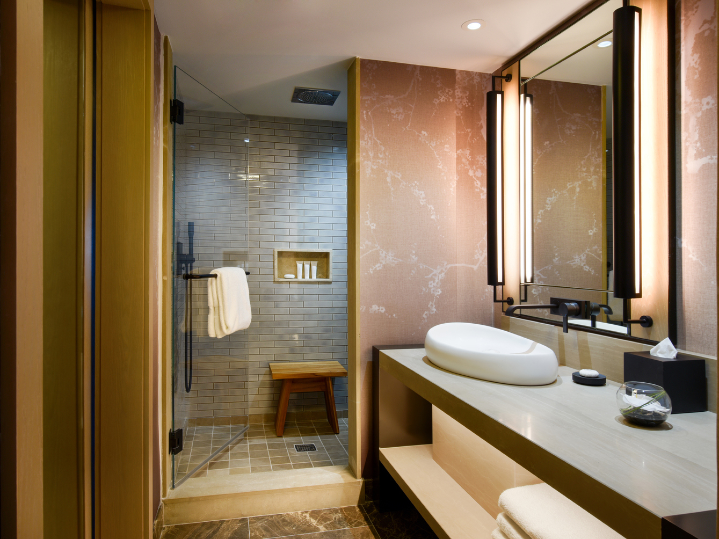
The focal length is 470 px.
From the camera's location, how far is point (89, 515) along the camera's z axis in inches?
60.8

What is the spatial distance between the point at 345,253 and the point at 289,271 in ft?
1.54

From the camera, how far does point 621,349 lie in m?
1.71

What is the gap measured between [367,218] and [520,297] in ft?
2.92

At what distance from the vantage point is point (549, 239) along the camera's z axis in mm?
2139

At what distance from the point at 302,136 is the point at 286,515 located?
263 cm

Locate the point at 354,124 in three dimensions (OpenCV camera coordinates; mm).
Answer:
(-28, -768, 2467)

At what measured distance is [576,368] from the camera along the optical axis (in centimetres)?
195

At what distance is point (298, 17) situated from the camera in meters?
2.05

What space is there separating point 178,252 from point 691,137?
221 cm

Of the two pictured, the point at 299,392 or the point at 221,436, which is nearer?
the point at 221,436

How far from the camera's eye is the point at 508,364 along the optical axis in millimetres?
1621

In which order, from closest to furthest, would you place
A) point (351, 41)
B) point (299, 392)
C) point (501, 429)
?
1. point (501, 429)
2. point (351, 41)
3. point (299, 392)

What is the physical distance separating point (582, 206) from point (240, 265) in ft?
6.44

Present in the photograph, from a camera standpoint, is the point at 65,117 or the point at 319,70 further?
the point at 319,70

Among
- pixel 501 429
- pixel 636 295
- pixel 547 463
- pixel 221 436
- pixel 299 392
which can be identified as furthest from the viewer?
pixel 299 392

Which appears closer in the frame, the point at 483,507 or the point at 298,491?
the point at 483,507

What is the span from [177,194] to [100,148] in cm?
81

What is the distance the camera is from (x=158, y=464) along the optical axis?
7.16 feet

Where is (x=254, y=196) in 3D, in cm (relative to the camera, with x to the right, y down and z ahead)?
(-80, -56, 357)

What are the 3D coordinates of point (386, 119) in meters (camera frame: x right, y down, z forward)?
(0.14, -0.80, 2.49)

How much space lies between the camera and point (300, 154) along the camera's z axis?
3.66 meters

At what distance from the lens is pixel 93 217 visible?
5.08ft
